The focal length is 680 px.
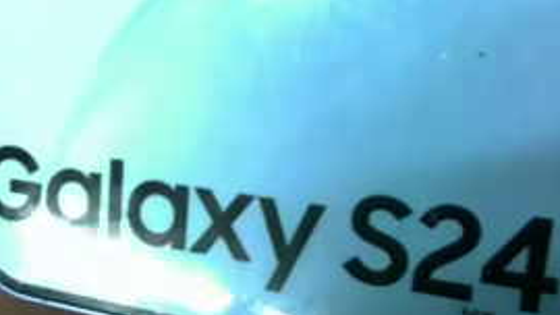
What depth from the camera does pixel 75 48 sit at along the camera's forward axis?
0.074 metres

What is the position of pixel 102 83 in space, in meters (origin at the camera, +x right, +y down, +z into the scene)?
(-0.019, -0.008, 0.074)

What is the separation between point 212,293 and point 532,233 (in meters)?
0.033

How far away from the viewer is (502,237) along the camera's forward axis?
63 mm

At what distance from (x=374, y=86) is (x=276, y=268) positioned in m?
0.021

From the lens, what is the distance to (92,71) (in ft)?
0.243

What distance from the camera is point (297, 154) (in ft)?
0.223

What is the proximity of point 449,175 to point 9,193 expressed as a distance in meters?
0.050

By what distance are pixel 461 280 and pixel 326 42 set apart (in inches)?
1.04

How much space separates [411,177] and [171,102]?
0.086 feet

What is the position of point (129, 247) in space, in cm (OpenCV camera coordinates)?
(-1.7, 1.0, 7.4)

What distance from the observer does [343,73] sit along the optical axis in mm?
67

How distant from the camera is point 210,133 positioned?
0.232 feet

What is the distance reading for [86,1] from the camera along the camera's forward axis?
7.4cm

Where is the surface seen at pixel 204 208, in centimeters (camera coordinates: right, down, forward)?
(-0.8, 0.5, 7.1)

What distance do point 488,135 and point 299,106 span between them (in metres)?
0.018

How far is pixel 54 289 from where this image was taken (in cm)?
7.7

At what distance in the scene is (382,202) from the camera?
66 mm
